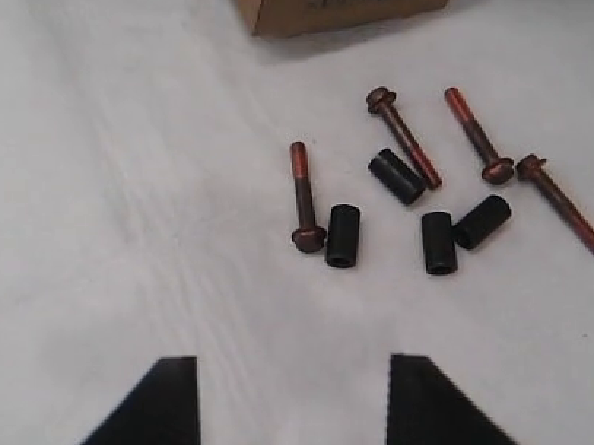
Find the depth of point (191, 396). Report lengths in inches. 4.2
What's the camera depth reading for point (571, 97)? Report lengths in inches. 18.8
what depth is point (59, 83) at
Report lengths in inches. 17.4
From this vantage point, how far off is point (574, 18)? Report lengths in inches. 20.0
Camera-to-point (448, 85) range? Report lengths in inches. 18.6
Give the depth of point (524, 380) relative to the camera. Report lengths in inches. 15.2
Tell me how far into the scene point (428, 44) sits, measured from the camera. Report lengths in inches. 19.1
